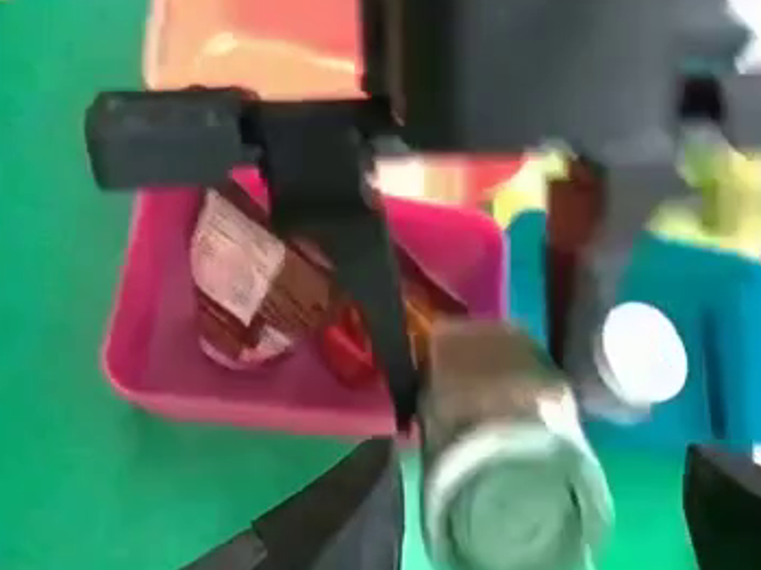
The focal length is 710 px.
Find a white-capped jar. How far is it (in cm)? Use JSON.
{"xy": [644, 353], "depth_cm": 34.3}
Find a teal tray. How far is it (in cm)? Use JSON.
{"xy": [751, 366], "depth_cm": 45.8}
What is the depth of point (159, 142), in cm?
15.0
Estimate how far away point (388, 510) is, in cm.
9.2
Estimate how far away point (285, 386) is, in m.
0.382
